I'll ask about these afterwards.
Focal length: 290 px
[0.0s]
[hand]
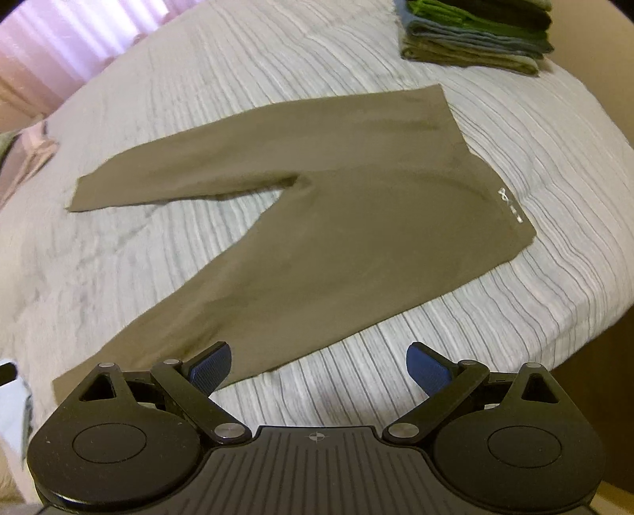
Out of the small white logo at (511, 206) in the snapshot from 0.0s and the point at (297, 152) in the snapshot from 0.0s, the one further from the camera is the point at (297, 152) in the snapshot from 0.0s.
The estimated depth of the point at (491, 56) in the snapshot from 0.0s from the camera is 37.0 cm.
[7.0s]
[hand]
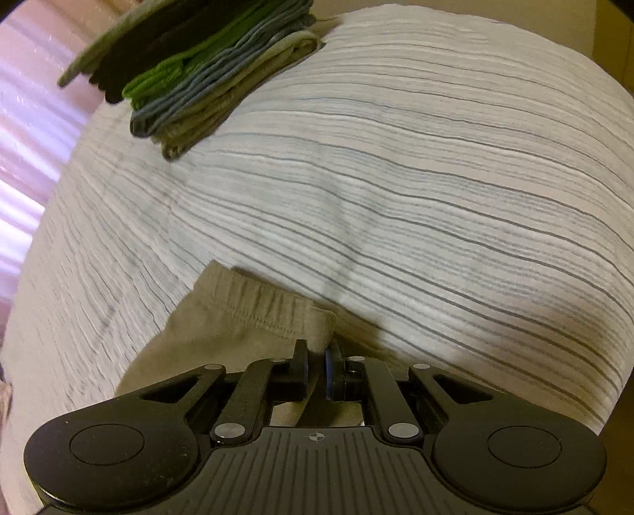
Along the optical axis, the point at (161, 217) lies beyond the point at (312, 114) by 9.9 cm.
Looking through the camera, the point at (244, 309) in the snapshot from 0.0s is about 33.9 cm away.
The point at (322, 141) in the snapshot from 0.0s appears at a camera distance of 40.0 cm.
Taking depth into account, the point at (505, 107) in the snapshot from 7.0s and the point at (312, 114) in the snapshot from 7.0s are 18.0 cm apart.
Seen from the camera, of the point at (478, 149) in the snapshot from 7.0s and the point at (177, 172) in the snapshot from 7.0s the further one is the point at (177, 172) in the snapshot from 7.0s.
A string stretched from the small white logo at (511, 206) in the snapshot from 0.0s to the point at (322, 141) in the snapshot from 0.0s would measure 27.8 cm.
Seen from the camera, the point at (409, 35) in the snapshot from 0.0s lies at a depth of 39.6 cm.
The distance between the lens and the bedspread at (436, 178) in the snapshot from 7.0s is 18.5 cm.
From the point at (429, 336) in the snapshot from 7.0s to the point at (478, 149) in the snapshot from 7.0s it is 13.6 cm.
